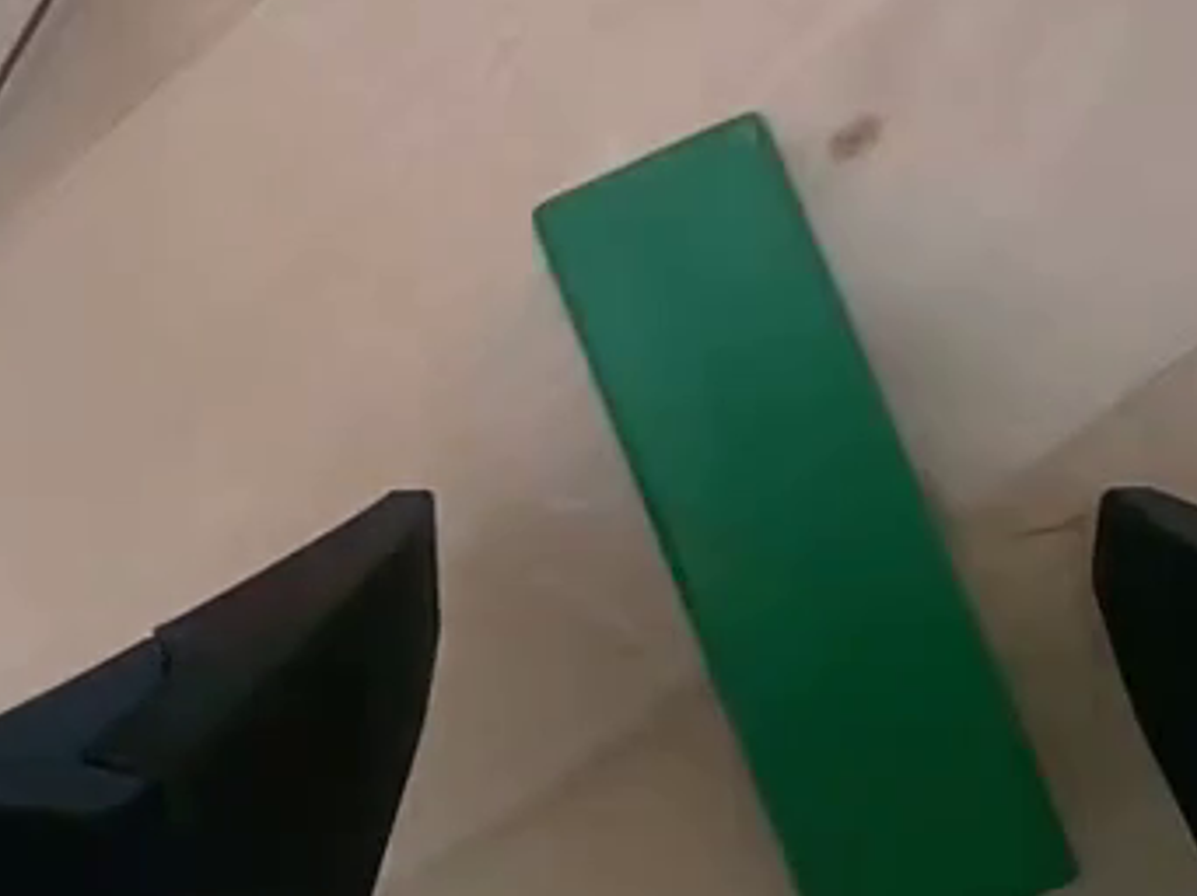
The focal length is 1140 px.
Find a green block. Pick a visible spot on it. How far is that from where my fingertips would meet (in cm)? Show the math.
Where the fingertips would meet: at (758, 554), depth: about 11.0 cm
Green block: at (859, 677), depth: about 10.7 cm
Ahead = object depth - fingertip depth = 10.7 - 11.0 = -0.3 cm
Right of the fingertips: about 0.9 cm
Down from the fingertips: about 1.1 cm
Total distance = sqrt(ahead^2 + right^2 + down^2) = sqrt((-0.3)^2 + 0.9^2 + 1.1^2) = 1.5 cm
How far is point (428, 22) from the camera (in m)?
0.132
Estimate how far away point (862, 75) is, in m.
0.124
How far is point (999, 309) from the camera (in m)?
0.120
